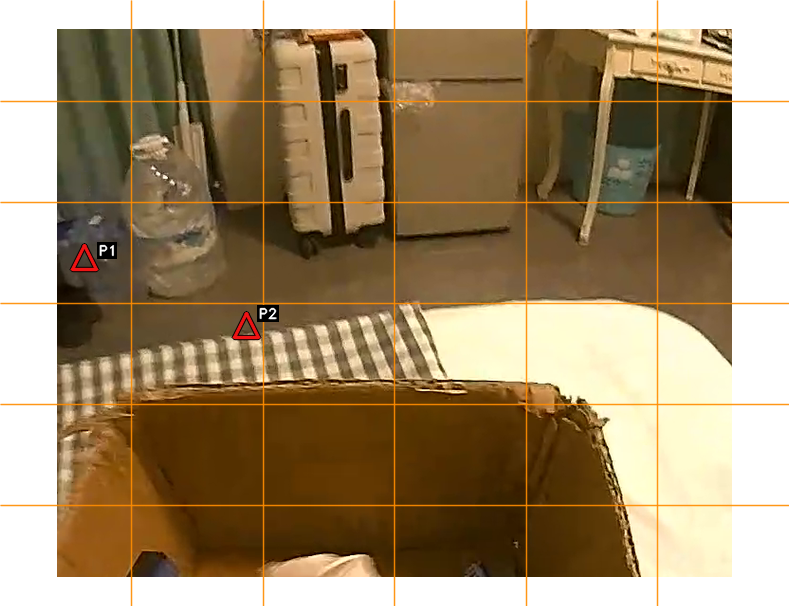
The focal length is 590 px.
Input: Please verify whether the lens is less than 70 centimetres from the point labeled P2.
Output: Nope.
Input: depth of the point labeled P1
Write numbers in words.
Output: One hundred forty-nine centimetres.
